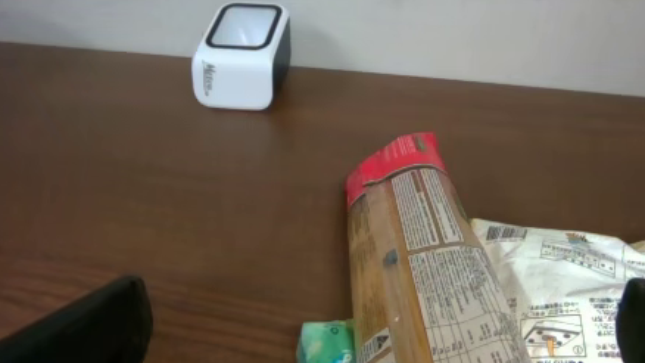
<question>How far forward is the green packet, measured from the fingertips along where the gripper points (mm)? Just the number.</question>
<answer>110</answer>
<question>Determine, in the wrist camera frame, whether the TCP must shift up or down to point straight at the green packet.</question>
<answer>down</answer>
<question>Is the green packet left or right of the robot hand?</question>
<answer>left</answer>
